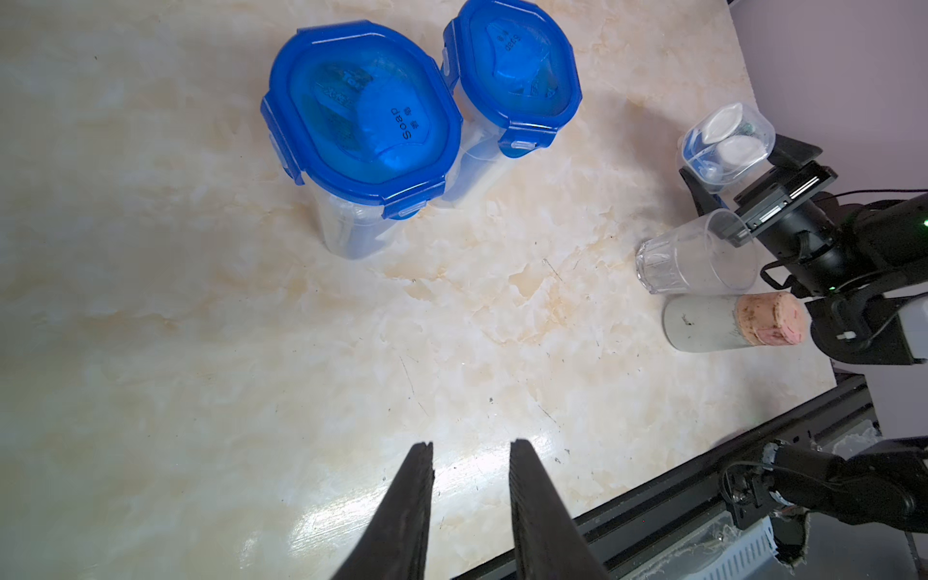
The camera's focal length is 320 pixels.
Distance, please: fingertips to the toiletry kit near (723, 126). In millimeters, please. -> 381mm.
